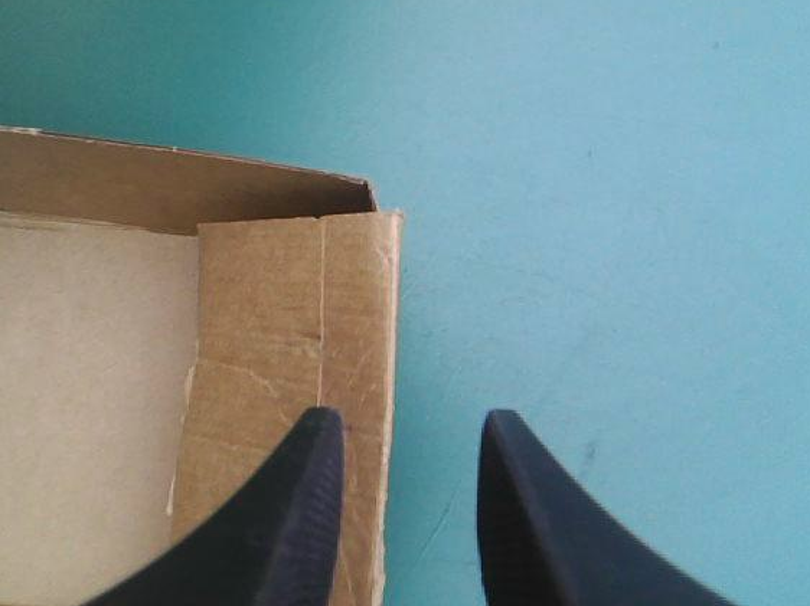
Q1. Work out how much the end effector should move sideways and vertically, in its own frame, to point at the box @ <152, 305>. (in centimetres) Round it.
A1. Left: 11 cm and down: 5 cm

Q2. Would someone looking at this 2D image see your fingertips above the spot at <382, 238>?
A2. No

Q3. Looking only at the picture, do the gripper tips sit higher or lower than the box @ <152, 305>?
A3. Lower

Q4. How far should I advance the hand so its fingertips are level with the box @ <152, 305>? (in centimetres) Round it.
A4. Around 17 cm

